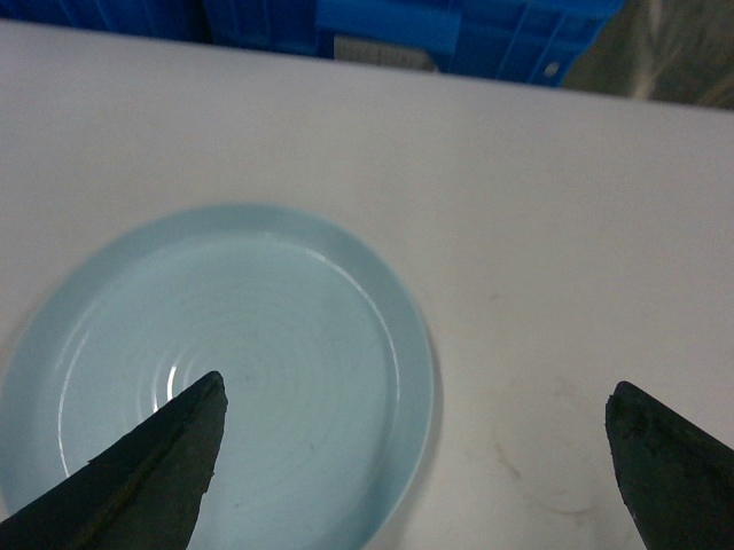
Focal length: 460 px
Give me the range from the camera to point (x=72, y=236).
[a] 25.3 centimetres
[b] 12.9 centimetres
[a]
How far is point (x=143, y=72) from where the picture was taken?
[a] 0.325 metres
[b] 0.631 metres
[a]
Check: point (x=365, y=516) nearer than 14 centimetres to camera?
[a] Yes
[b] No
[b]
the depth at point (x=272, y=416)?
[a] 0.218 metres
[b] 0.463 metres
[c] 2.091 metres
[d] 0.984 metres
[a]
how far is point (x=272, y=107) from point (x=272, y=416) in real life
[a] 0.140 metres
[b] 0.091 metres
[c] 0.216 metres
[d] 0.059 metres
[c]
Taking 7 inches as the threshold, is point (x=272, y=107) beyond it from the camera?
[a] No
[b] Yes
[b]
